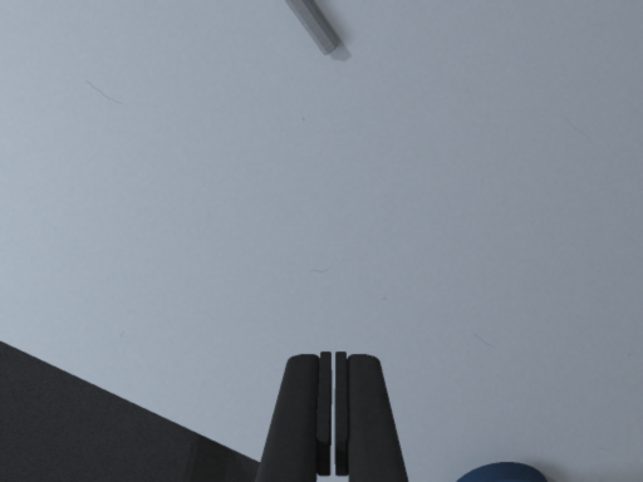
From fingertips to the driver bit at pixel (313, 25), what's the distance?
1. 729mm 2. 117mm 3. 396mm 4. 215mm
4
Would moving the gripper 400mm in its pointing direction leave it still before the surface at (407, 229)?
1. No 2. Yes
1
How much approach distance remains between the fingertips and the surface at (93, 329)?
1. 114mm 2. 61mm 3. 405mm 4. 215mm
4
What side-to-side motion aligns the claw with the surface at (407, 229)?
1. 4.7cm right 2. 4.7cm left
1
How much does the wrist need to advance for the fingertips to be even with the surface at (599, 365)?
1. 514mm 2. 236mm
2
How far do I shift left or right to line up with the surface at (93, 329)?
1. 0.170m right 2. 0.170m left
2
